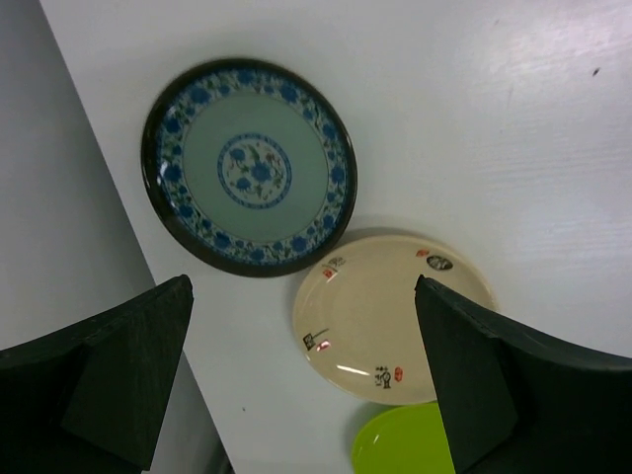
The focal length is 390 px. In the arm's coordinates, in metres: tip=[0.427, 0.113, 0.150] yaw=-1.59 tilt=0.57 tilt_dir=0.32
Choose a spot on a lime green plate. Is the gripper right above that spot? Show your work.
Lime green plate: pixel (402, 441)
Spot straight below the gripper: (345, 207)
Gap right in the image ≈ 0.052 m
Gap up in the image ≈ -0.228 m
Image right, in the arm's axes = (cos(yaw), sin(yaw)) = (cos(-1.59), sin(-1.59)) = (-0.019, -1.000)
Image up, in the arm's axes = (-sin(yaw), cos(yaw)) = (1.000, -0.019)
Move = gap right × image right + gap up × image up = 0.052 × (-0.019, -1.000) + (-0.228) × (1.000, -0.019) = (-0.229, -0.048) m
Target = tip + move = (0.427, 0.113) + (-0.229, -0.048) = (0.198, 0.065) m
Length of the move = √((-0.229)² + (-0.048)²) = 0.234 m
Lined up (within 0.02 m)? 0.234 ≥ 0.02, so no
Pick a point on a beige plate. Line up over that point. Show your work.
Beige plate: pixel (356, 326)
Spot straight below the gripper: (345, 207)
Gap right in the image ≈ 0.008 m
Gap up in the image ≈ -0.104 m
Image right, in the arm's axes = (cos(yaw), sin(yaw)) = (cos(-1.59), sin(-1.59)) = (-0.019, -1.000)
Image up, in the arm's axes = (-sin(yaw), cos(yaw)) = (1.000, -0.019)
Move = gap right × image right + gap up × image up = 0.008 × (-0.019, -1.000) + (-0.104) × (1.000, -0.019) = (-0.104, -0.006) m
Target = tip + move = (0.427, 0.113) + (-0.104, -0.006) = (0.323, 0.107) m
Length of the move = √((-0.104)² + (-0.006)²) = 0.104 m
Lined up before the move (within 0.02 m)? 0.104 ≥ 0.02, so no
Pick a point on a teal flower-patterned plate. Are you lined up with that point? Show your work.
Teal flower-patterned plate: pixel (249, 160)
Spot straight below the gripper: (345, 207)
Gap right in the image ≈ -0.069 m
Gap up in the image ≈ 0.028 m
Image right, in the arm's axes = (cos(yaw), sin(yaw)) = (cos(-1.59), sin(-1.59)) = (-0.019, -1.000)
Image up, in the arm's axes = (-sin(yaw), cos(yaw)) = (1.000, -0.019)
Move = gap right × image right + gap up × image up = -0.069 × (-0.019, -1.000) + 0.028 × (1.000, -0.019) = (0.029, 0.068) m
Target = tip + move = (0.427, 0.113) + (0.029, 0.068) = (0.456, 0.181) m
Length of the move = √(0.029² + 0.068²) = 0.074 m
Lined up (within 0.02 m)? 0.074 ≥ 0.02, so no
